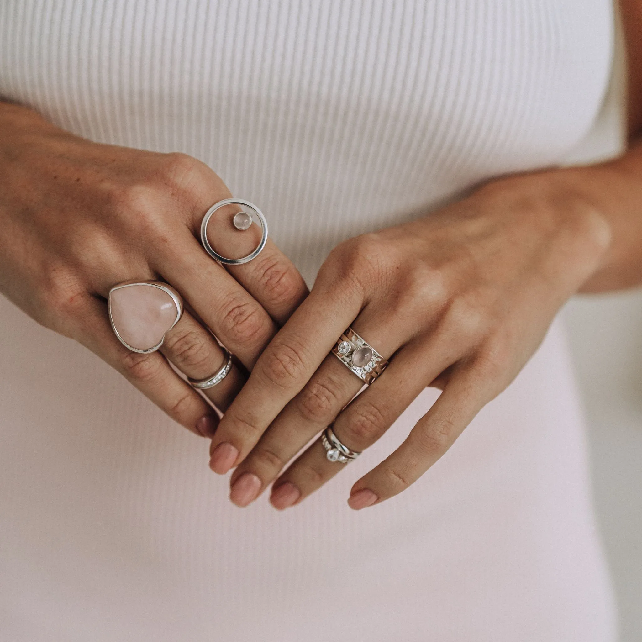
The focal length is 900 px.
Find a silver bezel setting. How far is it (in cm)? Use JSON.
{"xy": [154, 285], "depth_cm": 29.9}
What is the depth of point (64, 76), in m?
0.338
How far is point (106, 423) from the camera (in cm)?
37.5
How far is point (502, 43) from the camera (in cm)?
34.4
